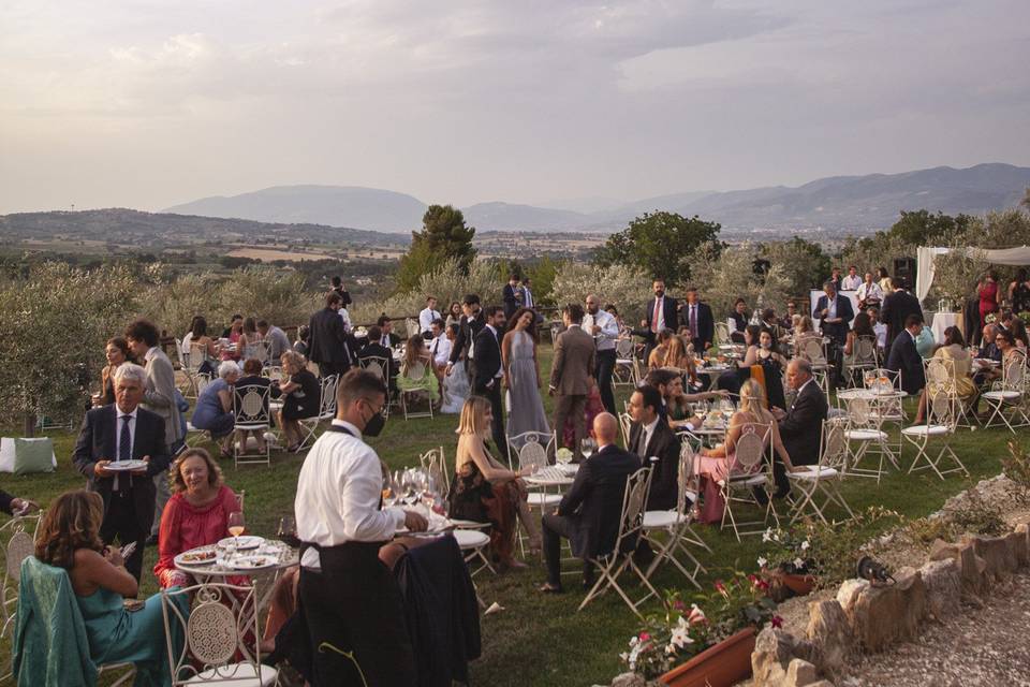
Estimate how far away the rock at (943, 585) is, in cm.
514.5
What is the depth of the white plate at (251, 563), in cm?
504.3
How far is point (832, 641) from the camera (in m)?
4.445
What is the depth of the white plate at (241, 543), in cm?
532.4
